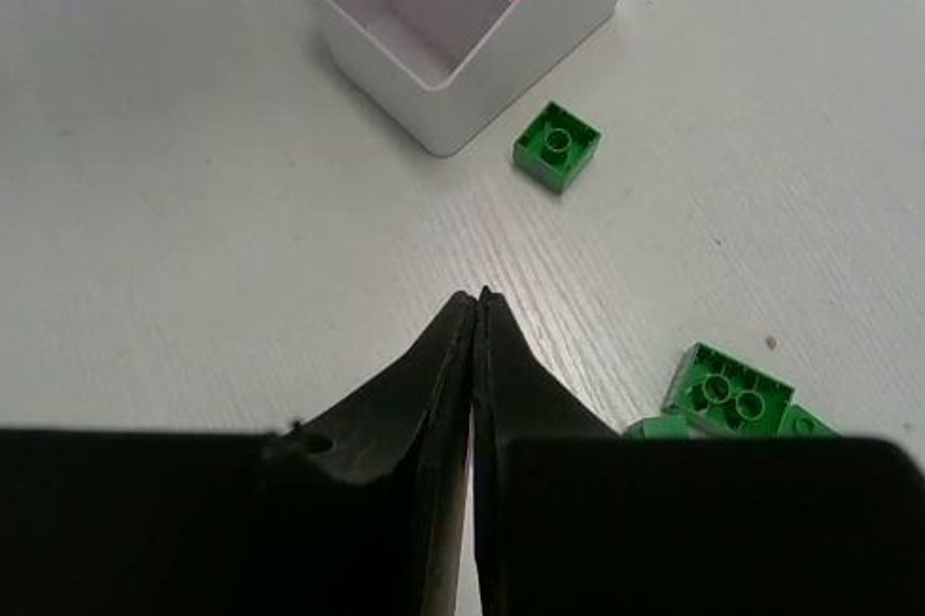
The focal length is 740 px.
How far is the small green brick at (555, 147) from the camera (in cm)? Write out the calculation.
Real span ≈ 3.7 cm
Edges: (534, 176), (578, 117)
Apparent span = sqrt((578 - 534)^2 + (176 - 117)^2) = 74 px
Distance = focal length * real span / apparent span = 740 * 3.7 / 74 = 37.0 cm
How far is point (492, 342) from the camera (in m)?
0.114
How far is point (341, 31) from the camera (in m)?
0.352
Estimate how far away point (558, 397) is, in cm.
9.3
